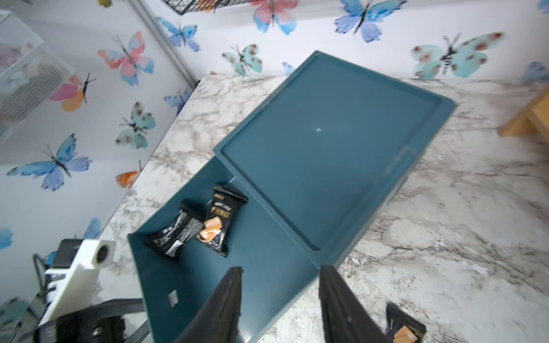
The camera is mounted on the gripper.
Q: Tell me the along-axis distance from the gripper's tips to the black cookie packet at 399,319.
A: 10.4 cm
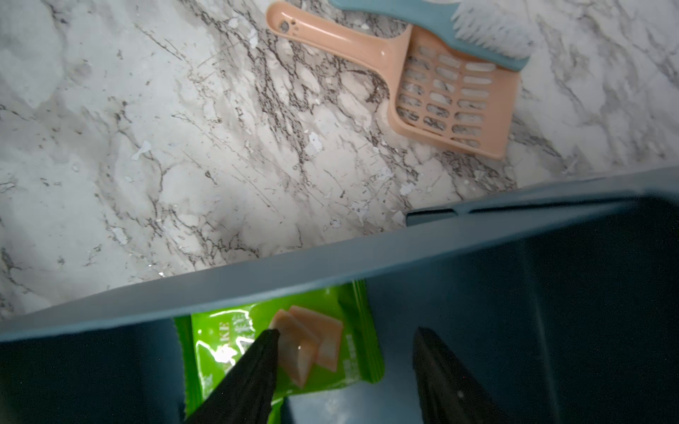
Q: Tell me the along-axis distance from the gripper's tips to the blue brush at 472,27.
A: 14.5 cm
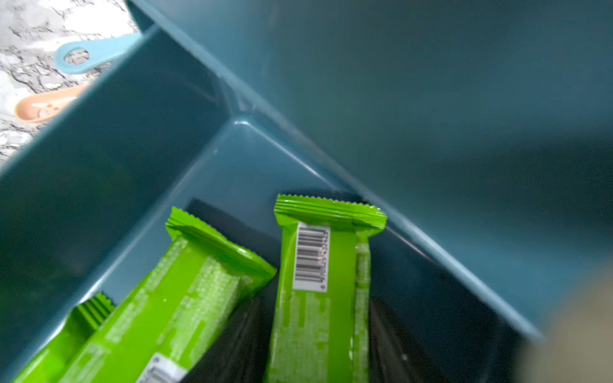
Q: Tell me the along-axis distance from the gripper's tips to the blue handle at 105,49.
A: 15.1 cm
